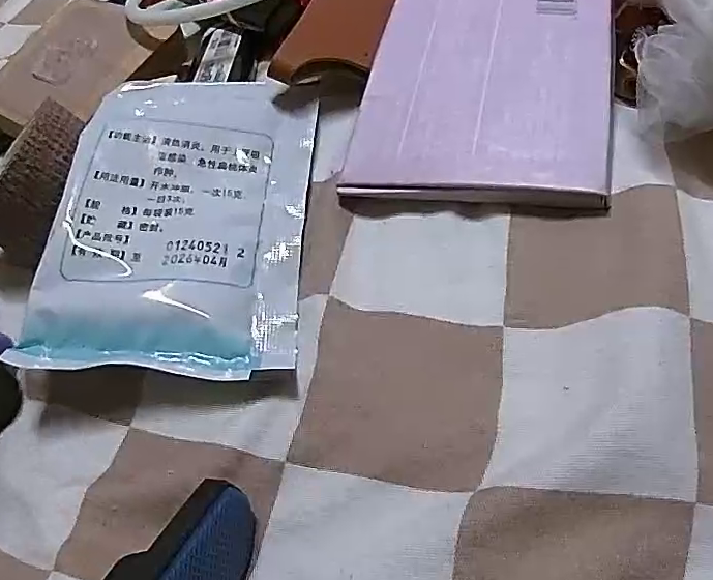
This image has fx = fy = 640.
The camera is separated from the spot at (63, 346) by 0.132 m.
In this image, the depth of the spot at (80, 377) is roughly 0.142 m.
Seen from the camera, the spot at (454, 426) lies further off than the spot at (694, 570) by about 0.029 m.
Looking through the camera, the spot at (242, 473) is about 0.118 m away.
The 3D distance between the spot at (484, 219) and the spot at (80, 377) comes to 0.103 m.
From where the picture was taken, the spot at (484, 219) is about 0.144 m away.
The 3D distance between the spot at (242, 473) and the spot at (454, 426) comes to 0.042 m.
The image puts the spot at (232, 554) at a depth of 0.102 m.
